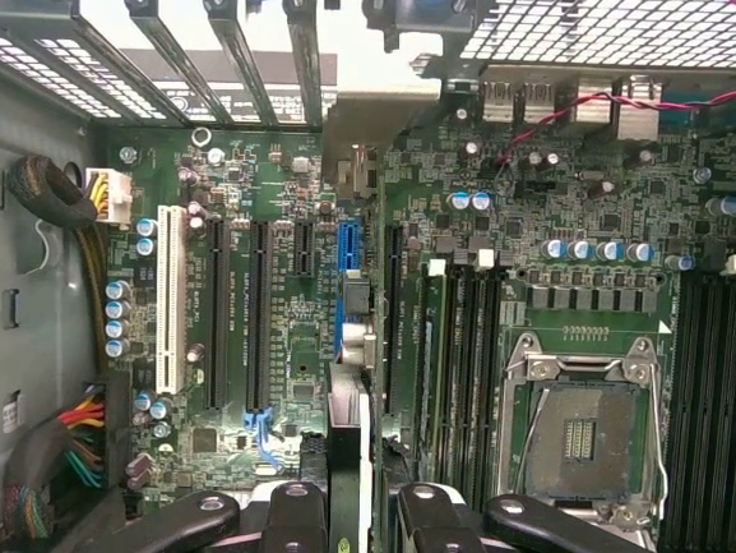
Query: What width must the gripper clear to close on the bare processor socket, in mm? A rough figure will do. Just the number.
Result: 54
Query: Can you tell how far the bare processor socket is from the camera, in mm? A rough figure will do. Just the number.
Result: 242
